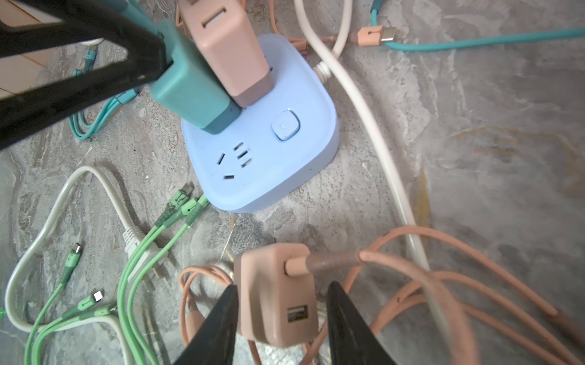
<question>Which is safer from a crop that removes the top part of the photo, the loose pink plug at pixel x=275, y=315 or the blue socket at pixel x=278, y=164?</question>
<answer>the loose pink plug</answer>
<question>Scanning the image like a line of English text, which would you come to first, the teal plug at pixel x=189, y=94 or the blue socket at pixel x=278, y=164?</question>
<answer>the teal plug</answer>
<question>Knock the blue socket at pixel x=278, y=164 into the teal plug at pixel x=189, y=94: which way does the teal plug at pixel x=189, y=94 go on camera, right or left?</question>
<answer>left</answer>
